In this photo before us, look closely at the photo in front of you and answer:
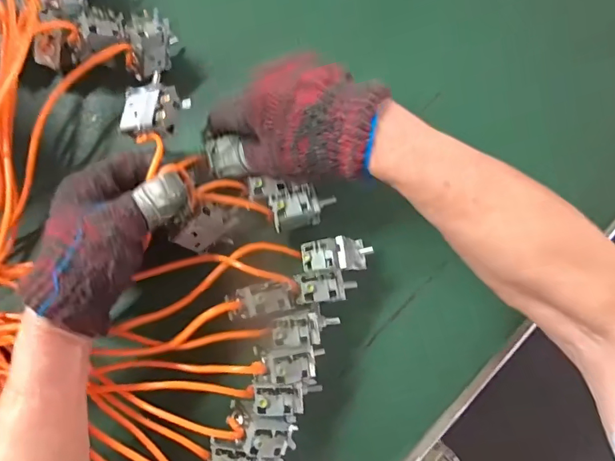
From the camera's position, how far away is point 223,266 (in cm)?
35.1

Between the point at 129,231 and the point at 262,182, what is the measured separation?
0.119 meters

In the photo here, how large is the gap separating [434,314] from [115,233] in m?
0.322

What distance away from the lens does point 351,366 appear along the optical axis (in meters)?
0.392

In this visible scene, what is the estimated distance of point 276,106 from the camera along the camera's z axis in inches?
12.40

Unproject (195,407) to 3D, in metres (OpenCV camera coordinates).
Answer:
(-0.092, 0.146, 0.359)

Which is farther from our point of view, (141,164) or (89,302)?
(141,164)

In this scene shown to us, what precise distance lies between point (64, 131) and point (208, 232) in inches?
7.28

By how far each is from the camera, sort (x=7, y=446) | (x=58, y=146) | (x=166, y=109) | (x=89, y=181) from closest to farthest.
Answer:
(x=7, y=446) → (x=89, y=181) → (x=166, y=109) → (x=58, y=146)

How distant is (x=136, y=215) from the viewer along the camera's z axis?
0.301 meters

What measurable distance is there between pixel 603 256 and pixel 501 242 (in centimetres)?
5.6

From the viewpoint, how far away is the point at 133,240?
0.297 metres

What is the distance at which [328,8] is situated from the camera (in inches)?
19.65

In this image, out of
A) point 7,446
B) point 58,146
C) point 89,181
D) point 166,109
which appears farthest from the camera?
point 58,146

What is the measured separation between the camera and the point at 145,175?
0.327 meters

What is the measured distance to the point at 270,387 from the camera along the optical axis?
336 mm

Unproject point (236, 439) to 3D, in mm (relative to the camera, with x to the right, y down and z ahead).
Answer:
(-54, 156, 329)

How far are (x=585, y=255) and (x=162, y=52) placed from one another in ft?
1.254

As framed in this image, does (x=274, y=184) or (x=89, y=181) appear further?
(x=274, y=184)

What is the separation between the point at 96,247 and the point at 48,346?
0.227 ft

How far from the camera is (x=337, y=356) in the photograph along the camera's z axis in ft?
1.281

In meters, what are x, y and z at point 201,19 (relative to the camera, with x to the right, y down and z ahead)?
(-0.117, -0.231, 0.481)
